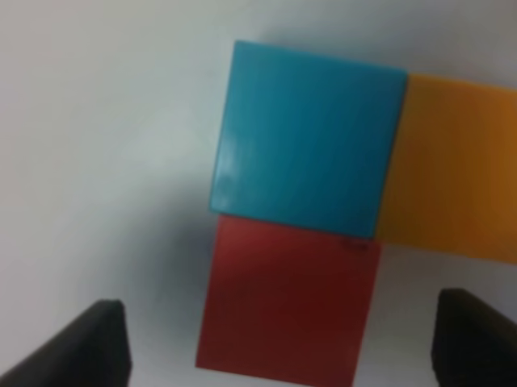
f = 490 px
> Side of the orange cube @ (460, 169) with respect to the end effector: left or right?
right
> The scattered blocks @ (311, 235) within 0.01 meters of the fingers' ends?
no
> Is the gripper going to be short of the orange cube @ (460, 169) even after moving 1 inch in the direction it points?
no
